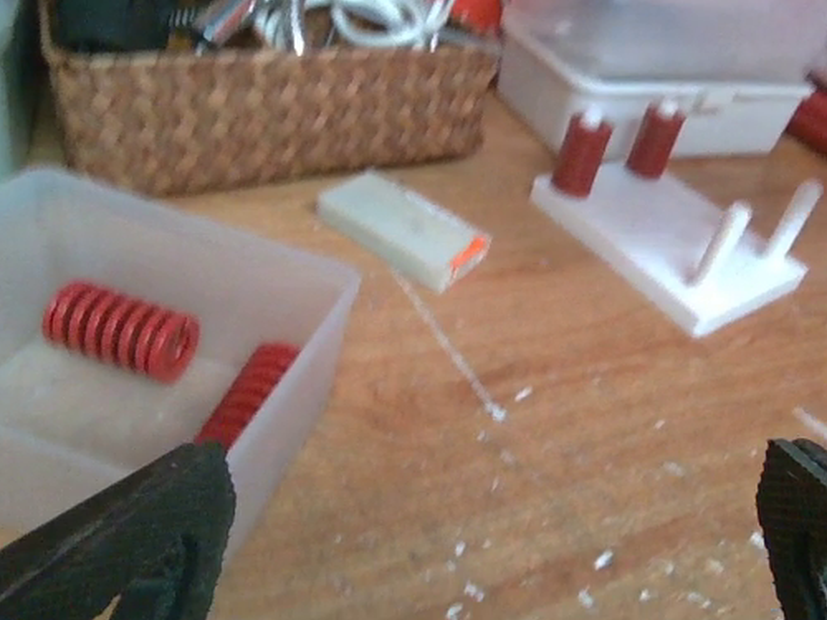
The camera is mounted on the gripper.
What's the red spring at pixel <121, 329>'s width? I need it in centimetres. Return JSON.
Answer: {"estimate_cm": 2.7}
camera to the red spring at pixel <121, 329> distance pls
I need it in centimetres. Return JSON.
Answer: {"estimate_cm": 25.9}
